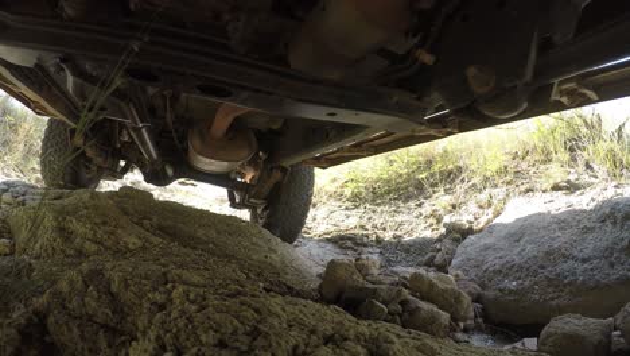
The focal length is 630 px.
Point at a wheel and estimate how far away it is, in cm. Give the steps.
Location: (287, 205)
Endpoints: (272, 232), (308, 167)
Size in the image = √((308 − 272)² + (232 − 167)²) = 74 px
Real size ≈ 43.4 cm
Distance = focal length × real size ÷ size in the image = 630 × 43.4 ÷ 74 = 369.5 cm
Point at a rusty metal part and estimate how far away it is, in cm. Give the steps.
Location: (221, 142)
Endpoints: (194, 166), (251, 109)
Size in the image = √((251 − 194)² + (166 − 109)²) = 81 px
Real size ≈ 39.2 cm
Distance = focal length × real size ÷ size in the image = 630 × 39.2 ÷ 81 = 304.9 cm
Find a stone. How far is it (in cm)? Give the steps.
Location: (372, 293)
Endpoints: (339, 298), (408, 293)
Size in the image = √((408 − 339)² + (298 − 293)²) = 69 px
Real size ≈ 26.0 cm
Distance = focal length × real size ÷ size in the image = 630 × 26.0 ÷ 69 = 237.4 cm
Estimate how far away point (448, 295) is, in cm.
266.1
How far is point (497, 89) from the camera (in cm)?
200.8
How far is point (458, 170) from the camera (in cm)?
475.5
